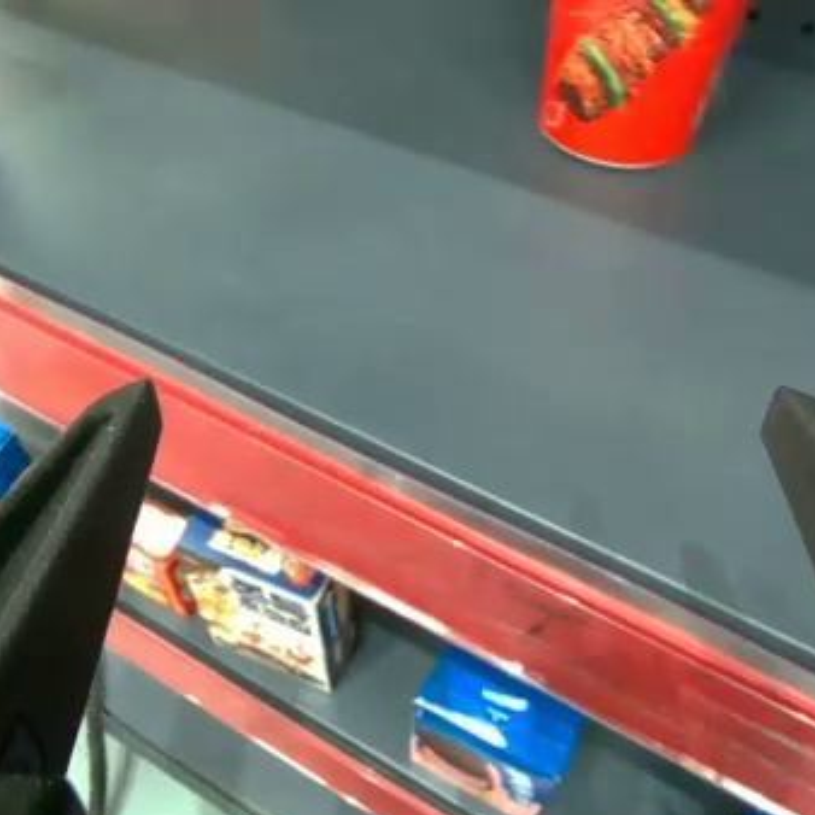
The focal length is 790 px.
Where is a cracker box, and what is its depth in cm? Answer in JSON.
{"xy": [497, 734], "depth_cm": 46.0}
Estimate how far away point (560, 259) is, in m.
0.319
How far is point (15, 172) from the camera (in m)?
0.338
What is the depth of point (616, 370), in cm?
28.8
